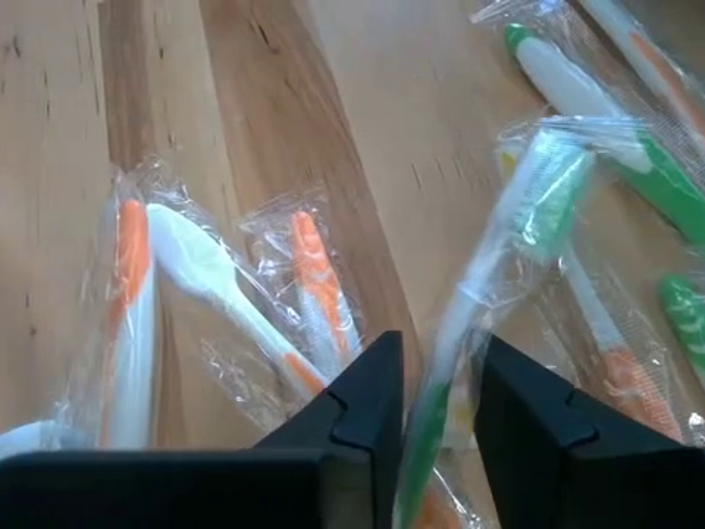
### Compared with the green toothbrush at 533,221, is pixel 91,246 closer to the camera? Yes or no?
No

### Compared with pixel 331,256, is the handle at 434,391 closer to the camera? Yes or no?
Yes

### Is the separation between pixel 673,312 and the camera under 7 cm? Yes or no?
No

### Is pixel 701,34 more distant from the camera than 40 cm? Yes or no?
No

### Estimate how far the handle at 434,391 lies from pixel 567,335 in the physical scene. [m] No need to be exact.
0.04 m

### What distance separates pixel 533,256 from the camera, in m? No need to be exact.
0.13 m

